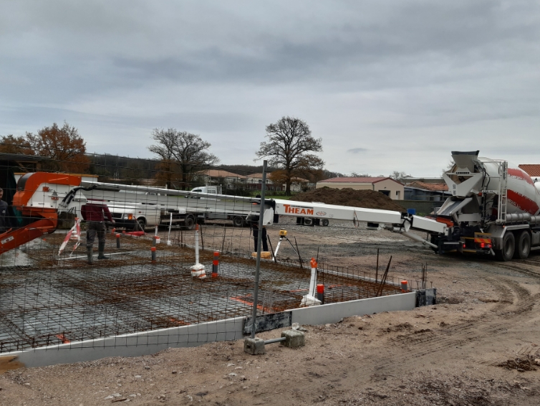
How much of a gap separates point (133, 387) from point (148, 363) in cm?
60

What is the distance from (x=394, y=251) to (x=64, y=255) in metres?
11.0

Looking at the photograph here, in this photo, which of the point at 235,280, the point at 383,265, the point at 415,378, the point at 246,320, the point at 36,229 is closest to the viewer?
the point at 415,378

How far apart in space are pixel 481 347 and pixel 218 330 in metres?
3.43

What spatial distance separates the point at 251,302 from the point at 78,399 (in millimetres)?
3563

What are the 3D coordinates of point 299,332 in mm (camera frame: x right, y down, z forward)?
(375, 1621, 5879)

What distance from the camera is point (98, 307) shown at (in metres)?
7.06

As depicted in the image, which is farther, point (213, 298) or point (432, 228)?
point (432, 228)

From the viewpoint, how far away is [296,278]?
387 inches

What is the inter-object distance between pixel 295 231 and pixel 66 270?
50.4 ft

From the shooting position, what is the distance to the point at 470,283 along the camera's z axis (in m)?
11.0

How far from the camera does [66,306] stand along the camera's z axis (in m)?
6.96

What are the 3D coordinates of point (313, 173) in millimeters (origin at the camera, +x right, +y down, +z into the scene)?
(4680, -3177, 50465)

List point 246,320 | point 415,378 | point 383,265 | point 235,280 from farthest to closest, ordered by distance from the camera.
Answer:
point 383,265 → point 235,280 → point 246,320 → point 415,378

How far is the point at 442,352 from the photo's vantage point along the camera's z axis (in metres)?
5.78

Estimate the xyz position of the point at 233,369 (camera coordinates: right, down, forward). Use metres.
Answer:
(-0.39, 1.77, 5.05)

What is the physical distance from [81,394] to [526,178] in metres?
15.4

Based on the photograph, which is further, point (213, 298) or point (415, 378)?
point (213, 298)

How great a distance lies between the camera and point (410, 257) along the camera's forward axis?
50.9ft

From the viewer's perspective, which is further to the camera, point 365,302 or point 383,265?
point 383,265

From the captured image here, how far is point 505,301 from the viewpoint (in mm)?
9102

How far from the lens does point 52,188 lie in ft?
23.6

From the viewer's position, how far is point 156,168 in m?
7.77
